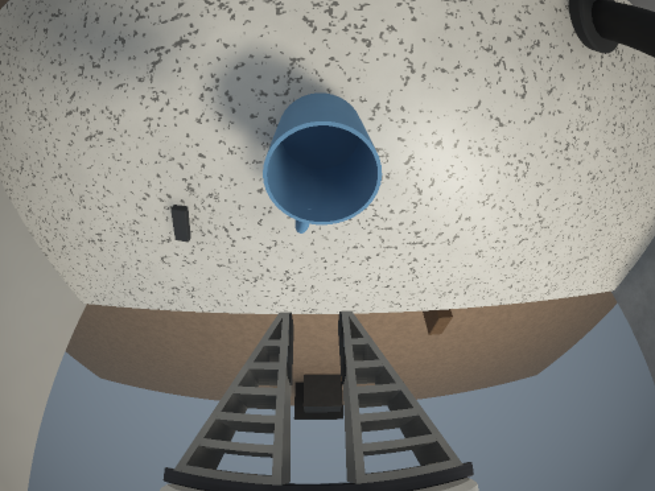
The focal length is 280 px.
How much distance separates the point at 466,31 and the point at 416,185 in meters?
0.186

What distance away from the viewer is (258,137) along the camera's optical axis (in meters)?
0.267

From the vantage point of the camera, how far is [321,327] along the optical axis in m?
2.238

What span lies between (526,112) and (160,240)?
0.507 m

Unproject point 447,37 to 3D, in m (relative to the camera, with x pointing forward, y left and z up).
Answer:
(0.196, -0.115, 0.198)

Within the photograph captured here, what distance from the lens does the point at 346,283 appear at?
16.80 inches

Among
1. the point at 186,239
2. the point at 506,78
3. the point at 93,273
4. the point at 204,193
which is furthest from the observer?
the point at 93,273

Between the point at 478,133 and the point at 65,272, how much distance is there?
0.743 meters

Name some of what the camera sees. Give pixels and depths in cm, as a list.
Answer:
- mug (321, 163): 28.6 cm
- block (181, 222): 31.9 cm

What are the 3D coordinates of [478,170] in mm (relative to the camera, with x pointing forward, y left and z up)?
(296, -183, 92)

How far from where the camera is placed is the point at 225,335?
7.629 ft

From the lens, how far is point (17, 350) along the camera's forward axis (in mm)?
248

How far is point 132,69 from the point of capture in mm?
194

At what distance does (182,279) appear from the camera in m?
0.410

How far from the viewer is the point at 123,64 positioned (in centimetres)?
18.8

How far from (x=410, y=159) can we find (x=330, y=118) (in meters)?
0.146

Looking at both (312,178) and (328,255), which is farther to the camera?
(328,255)
